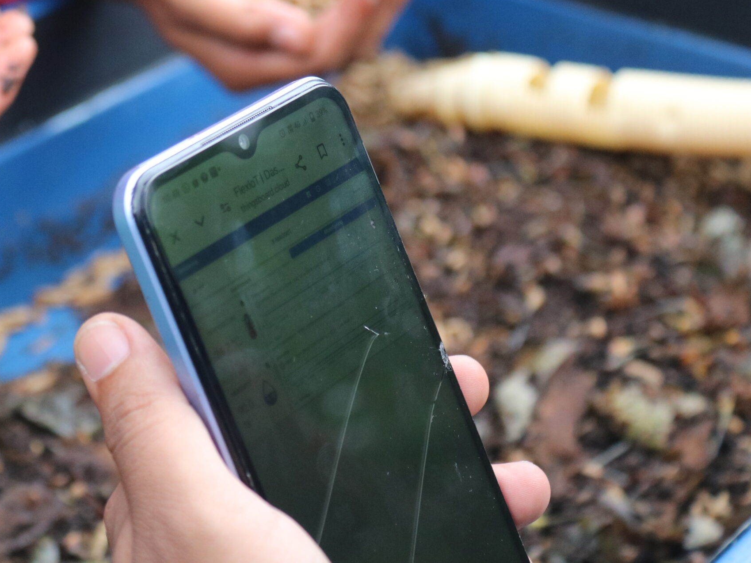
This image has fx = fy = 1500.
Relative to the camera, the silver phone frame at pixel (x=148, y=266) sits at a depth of 446 millimeters.
